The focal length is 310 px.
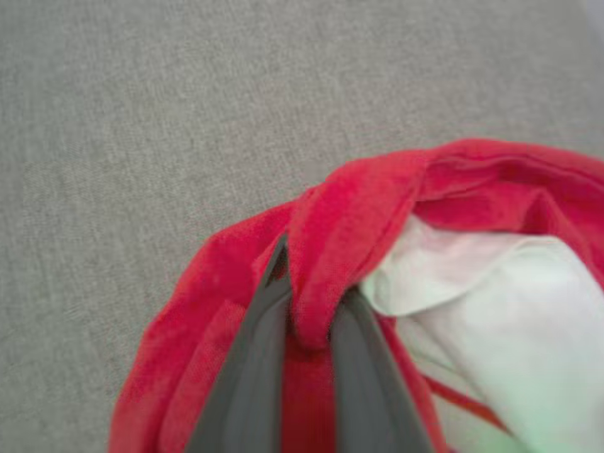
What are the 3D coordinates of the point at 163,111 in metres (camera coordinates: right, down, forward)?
(-0.059, -0.049, 0.128)

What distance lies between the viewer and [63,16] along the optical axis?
0.133m

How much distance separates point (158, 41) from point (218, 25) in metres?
0.027

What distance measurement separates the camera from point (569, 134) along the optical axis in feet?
0.516

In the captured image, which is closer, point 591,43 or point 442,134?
point 442,134

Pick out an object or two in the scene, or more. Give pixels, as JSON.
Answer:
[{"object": "white sleeve", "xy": [506, 328]}]

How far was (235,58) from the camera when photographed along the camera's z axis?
13.6cm

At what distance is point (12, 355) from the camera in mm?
111

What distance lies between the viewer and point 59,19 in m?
0.132

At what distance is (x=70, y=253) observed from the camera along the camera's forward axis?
0.117 m

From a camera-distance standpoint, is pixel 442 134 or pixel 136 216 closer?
pixel 136 216

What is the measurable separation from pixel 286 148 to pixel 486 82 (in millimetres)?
111

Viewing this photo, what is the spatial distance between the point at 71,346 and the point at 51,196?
0.059 metres

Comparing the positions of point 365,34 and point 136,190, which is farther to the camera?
point 365,34

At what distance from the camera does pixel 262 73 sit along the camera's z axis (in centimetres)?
13.6

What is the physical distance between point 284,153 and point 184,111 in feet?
0.151

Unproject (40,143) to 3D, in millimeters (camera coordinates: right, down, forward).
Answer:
(-108, -34, 123)

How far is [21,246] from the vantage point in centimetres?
11.6
